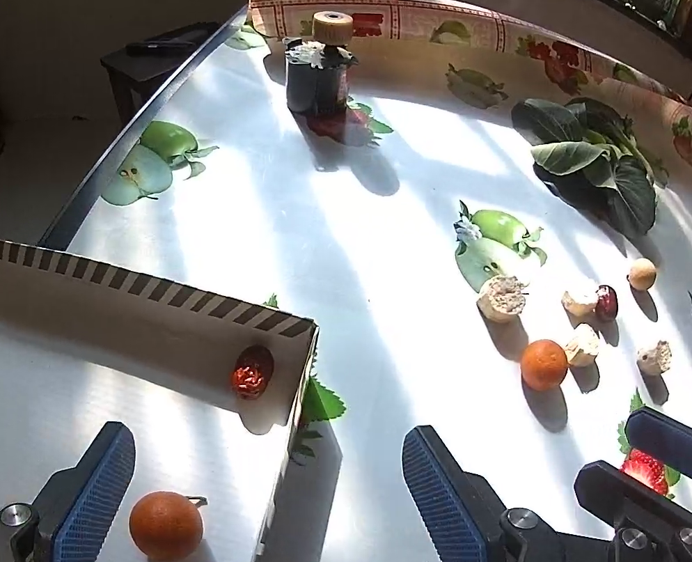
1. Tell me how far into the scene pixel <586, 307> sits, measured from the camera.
About 27.4 cm
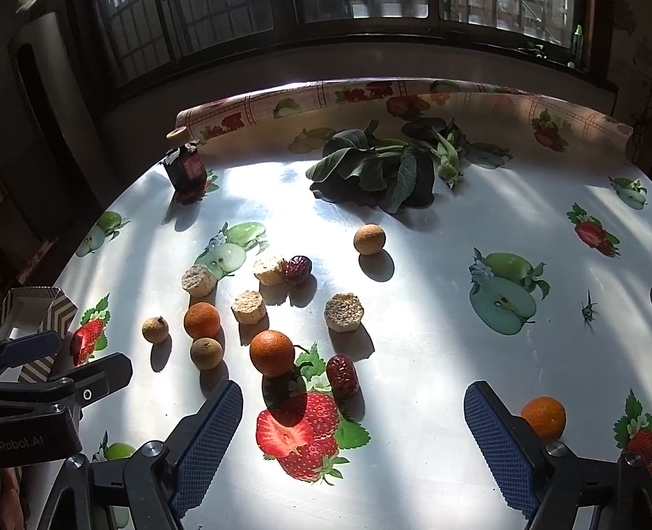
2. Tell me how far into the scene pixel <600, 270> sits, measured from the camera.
About 22.4 cm
